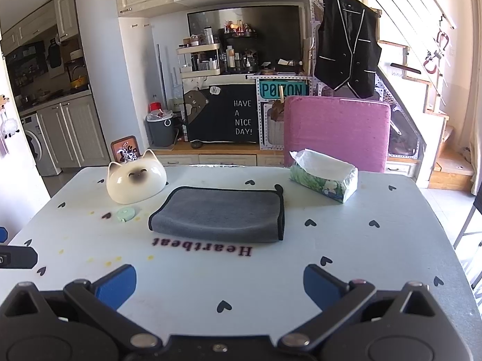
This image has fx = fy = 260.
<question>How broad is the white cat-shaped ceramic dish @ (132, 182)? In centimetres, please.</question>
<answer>Roughly 11.2 centimetres.</answer>
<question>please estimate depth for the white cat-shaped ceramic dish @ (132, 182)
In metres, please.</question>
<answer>Roughly 0.659 metres.</answer>
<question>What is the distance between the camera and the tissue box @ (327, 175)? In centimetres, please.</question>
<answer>Roughly 59.1 centimetres.</answer>
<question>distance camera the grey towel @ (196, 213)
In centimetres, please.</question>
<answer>Roughly 60.8 centimetres.</answer>
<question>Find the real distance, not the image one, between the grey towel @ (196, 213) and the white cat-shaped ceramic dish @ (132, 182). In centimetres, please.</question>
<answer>Roughly 20.1 centimetres.</answer>
